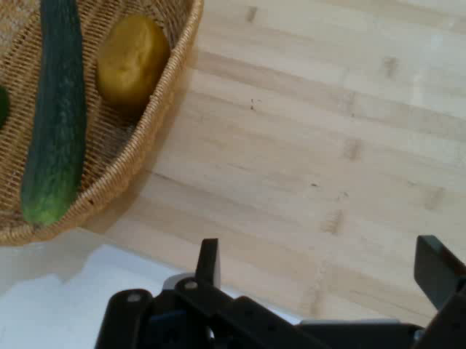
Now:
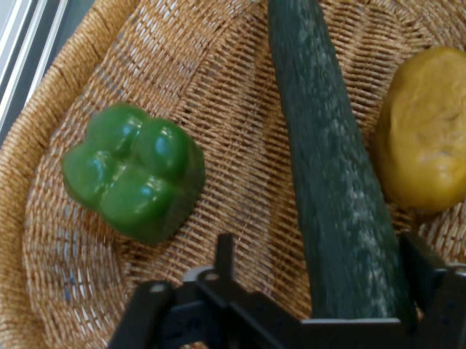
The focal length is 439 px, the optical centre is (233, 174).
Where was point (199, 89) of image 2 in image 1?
[12, 53]
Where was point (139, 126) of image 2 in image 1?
out of view
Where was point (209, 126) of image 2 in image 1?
[17, 75]
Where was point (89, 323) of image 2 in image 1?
out of view
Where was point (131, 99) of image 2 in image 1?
out of view
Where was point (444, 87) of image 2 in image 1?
[126, 36]
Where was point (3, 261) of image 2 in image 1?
out of view
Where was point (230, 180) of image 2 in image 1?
[28, 107]
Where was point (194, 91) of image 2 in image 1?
[8, 54]
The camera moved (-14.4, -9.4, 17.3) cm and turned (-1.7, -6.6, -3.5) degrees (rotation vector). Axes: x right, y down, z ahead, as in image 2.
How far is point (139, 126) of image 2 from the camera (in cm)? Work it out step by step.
Same point in image 1: out of view, so can't triangulate
Estimated depth ~ 21.8 cm
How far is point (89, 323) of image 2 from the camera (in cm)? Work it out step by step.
Same point in image 1: out of view, so can't triangulate
Estimated depth ~ 25.1 cm
